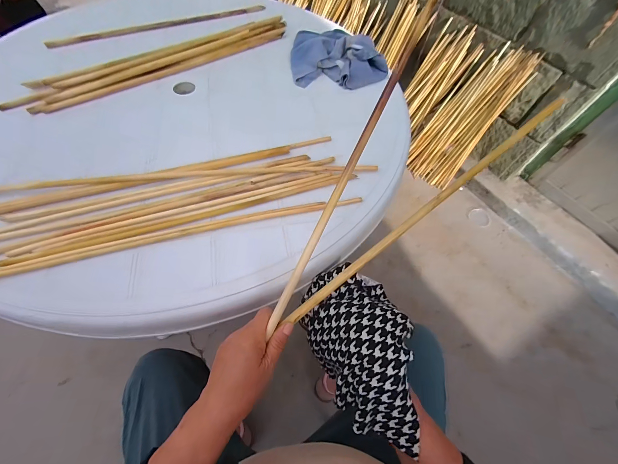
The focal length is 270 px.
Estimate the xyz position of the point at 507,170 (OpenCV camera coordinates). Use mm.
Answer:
(851, -265, 1152)

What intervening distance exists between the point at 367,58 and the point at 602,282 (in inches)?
45.46

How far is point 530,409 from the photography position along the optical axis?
0.866 metres

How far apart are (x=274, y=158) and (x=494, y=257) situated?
1.087 m

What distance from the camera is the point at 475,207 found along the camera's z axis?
3.962 feet

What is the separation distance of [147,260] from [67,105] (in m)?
0.363

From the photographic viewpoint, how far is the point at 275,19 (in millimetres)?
624

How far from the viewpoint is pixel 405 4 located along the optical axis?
114.6 centimetres

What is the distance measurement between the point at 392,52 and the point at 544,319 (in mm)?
1266

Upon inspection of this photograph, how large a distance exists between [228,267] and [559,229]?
132.7 cm

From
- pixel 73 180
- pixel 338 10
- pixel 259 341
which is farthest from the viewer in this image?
pixel 338 10

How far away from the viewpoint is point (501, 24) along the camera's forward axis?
3.096 feet

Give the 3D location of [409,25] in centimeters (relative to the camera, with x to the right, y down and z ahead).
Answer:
(43.6, -89.3, 116.1)

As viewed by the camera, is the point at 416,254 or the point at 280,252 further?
the point at 416,254

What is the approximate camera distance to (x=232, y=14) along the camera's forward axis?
656 mm

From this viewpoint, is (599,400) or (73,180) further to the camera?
(599,400)

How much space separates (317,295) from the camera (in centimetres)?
32.4

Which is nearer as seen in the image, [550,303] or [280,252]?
[280,252]

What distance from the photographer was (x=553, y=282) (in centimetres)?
100.7

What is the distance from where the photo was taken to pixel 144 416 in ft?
1.457

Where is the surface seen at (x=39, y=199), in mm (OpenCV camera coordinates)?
(-371, -44, 371)

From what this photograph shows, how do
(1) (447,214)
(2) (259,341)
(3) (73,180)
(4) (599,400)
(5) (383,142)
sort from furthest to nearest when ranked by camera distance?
(1) (447,214)
(4) (599,400)
(5) (383,142)
(3) (73,180)
(2) (259,341)

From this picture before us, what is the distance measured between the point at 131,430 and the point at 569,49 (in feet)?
4.827
